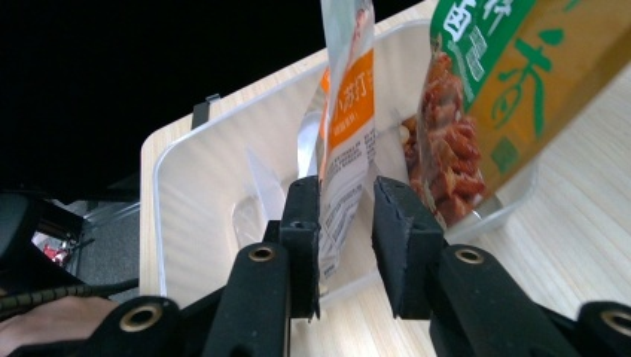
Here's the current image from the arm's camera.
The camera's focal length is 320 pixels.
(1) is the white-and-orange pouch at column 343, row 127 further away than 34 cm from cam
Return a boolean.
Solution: false
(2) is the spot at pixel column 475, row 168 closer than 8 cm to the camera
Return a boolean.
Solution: false
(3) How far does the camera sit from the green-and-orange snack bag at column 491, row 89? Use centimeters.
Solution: The camera is 15 cm from the green-and-orange snack bag at column 491, row 89.
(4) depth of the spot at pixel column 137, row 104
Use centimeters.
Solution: It's about 90 cm away.
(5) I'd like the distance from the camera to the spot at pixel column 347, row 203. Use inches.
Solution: 8 in or so.
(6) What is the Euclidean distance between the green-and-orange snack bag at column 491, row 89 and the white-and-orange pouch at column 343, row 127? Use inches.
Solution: The distance is about 3 in.
